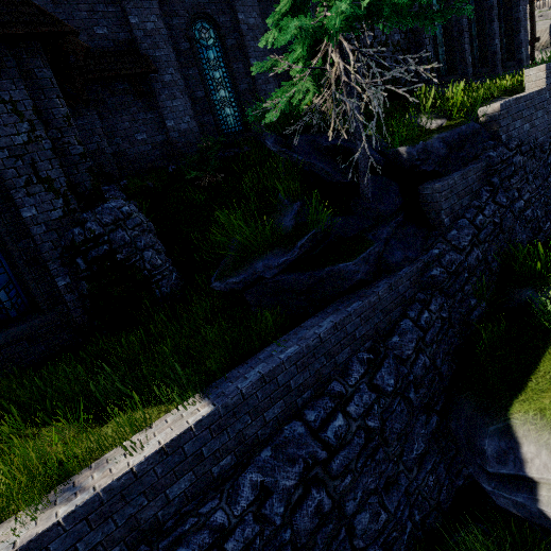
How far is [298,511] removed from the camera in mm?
4762

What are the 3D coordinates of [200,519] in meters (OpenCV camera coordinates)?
(-0.93, 2.98, 4.34)

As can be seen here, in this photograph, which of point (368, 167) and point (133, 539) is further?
point (368, 167)

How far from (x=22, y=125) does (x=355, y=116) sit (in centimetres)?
634

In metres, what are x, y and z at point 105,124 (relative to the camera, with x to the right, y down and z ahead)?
(-5.04, -4.48, 9.82)

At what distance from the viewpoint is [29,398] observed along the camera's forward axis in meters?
5.76

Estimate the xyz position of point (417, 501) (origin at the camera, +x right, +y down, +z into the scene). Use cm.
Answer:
(243, 384, 603)

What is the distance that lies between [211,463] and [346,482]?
2016 millimetres

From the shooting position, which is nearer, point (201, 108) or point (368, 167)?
point (368, 167)

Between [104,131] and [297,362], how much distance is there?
356 inches

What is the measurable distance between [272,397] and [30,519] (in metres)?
2.93

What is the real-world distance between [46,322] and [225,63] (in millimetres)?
10132

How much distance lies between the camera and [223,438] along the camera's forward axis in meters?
4.62

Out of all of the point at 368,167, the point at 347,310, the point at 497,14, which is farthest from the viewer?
the point at 497,14

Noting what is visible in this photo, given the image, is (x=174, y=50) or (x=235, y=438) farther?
(x=174, y=50)

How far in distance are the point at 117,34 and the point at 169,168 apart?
402cm

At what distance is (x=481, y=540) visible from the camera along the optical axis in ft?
17.4

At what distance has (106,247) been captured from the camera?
23.4 ft

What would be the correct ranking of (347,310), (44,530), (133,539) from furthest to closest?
(347,310), (133,539), (44,530)

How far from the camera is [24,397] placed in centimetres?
568

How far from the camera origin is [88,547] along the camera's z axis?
150 inches

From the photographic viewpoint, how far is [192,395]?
4643 mm

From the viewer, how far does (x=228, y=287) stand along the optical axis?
5816mm
